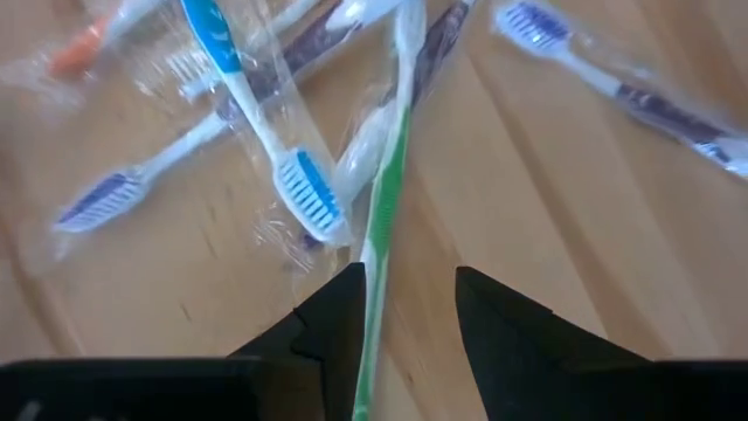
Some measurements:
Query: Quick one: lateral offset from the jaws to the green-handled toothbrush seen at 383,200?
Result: left 0.008 m
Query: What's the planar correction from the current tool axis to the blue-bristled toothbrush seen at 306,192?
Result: left 0.035 m; up 0.017 m
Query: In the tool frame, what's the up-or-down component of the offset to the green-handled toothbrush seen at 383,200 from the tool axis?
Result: up 0.010 m
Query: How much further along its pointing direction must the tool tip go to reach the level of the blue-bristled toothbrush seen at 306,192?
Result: around 0.033 m
